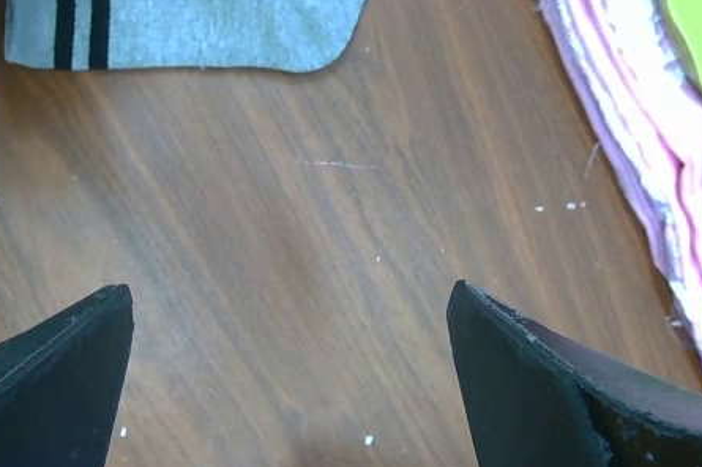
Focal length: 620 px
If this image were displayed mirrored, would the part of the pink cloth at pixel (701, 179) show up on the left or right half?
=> Left
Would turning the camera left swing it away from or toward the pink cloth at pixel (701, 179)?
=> Away from
